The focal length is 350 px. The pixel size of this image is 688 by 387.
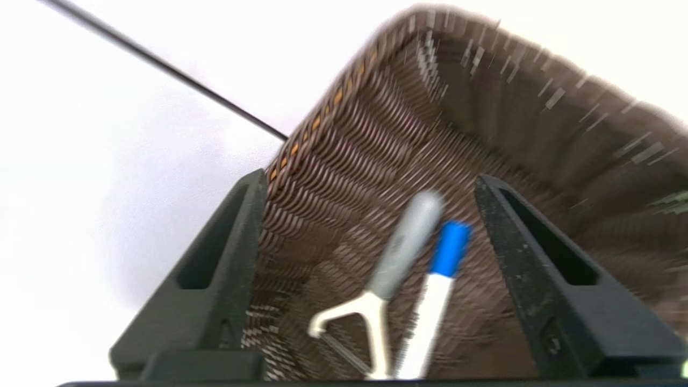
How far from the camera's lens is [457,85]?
226mm

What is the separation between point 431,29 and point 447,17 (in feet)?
0.03

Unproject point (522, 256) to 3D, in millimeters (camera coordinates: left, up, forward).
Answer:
(-52, -18, 101)

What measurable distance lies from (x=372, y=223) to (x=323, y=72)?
0.424 feet

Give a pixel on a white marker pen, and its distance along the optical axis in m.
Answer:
(430, 317), 0.239 m

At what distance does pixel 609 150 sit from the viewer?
6.63 inches

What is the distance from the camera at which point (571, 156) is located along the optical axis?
193 millimetres

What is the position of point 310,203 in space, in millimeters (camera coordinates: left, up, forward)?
(24, -6, 254)

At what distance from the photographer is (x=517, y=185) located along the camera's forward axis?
244 mm

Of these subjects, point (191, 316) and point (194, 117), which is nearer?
point (191, 316)

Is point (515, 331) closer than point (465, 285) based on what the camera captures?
Yes

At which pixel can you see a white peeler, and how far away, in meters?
[376, 291], 0.265 meters

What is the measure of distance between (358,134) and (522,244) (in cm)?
15.8

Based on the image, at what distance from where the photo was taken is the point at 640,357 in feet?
0.22

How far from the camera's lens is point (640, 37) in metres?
0.25

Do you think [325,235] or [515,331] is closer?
[515,331]

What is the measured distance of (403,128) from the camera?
0.27 m

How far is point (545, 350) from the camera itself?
8.8cm

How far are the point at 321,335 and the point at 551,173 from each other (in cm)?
20.9
